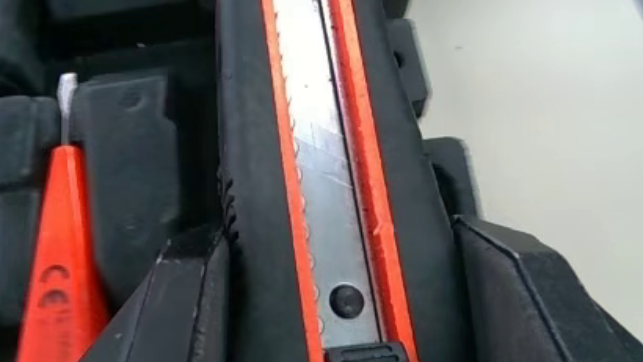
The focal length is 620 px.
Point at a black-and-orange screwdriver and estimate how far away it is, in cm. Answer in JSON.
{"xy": [65, 320], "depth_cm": 11.1}
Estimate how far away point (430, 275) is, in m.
0.086
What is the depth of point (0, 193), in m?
0.125
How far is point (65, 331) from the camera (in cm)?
11.0
